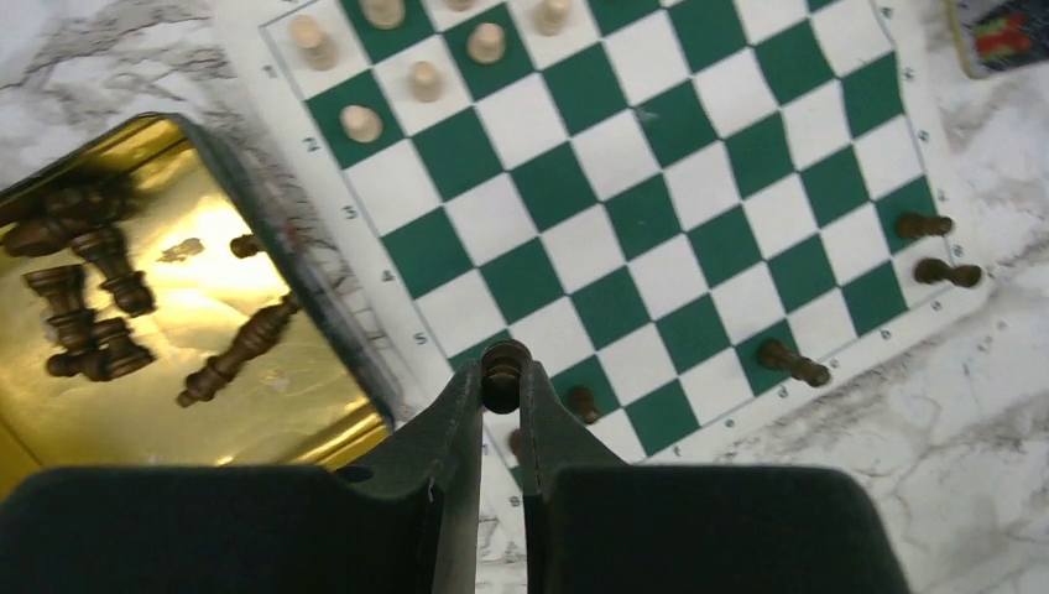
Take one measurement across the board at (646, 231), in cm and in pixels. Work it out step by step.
True size ≈ 37.3 cm
Edges: (330, 231), (970, 231)
Size in the image = 970 - 330 = 640 px
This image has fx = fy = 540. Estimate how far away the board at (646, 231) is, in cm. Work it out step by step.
Depth = focal length × true size / size in the image = 540 × 37.3 / 640 = 31.5 cm
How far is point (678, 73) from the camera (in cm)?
28.2
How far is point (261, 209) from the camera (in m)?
0.24
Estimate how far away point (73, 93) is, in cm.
24.5
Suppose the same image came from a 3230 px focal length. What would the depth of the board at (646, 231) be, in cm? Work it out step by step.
Depth = focal length × true size / size in the image = 3230 × 37.3 / 640 = 188.2 cm
